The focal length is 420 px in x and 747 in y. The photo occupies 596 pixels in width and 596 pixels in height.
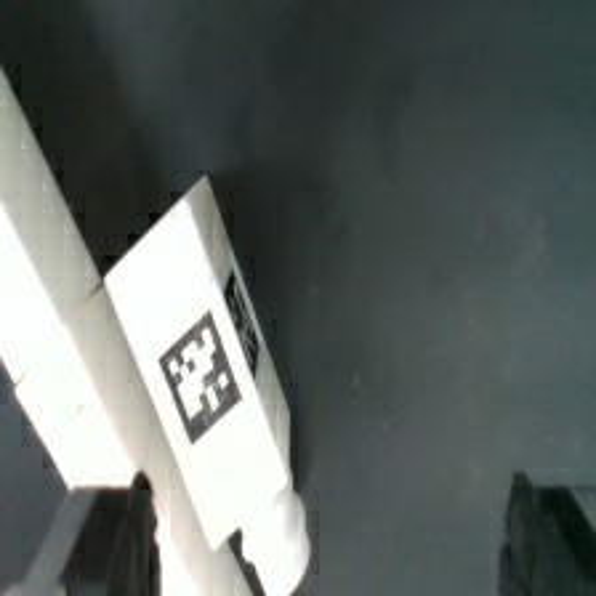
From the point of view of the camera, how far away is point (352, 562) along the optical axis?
178mm

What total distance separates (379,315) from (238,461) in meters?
0.06

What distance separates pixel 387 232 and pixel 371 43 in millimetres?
38

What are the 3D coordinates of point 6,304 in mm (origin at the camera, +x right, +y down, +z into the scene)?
(-91, 2, 130)

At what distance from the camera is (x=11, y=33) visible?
14.5cm

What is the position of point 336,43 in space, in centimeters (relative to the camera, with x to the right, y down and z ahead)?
(1.2, -4.9, 14.7)

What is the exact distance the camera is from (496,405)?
0.17 meters

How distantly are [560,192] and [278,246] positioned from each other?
10.5 cm

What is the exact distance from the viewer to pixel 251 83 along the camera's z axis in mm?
148

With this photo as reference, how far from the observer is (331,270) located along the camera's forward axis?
15.9 centimetres

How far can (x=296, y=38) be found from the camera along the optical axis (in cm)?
14.6

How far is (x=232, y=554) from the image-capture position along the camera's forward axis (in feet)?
0.56

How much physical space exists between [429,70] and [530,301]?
6.4 cm

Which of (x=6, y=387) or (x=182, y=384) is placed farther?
(x=6, y=387)

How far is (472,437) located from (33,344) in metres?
0.16

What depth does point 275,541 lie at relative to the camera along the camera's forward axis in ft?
0.49

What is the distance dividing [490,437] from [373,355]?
52 mm

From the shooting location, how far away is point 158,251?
0.13 meters

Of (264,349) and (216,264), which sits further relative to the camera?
(264,349)

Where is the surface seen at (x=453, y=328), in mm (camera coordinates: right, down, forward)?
(58, 8, 163)

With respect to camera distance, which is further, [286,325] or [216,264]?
[286,325]
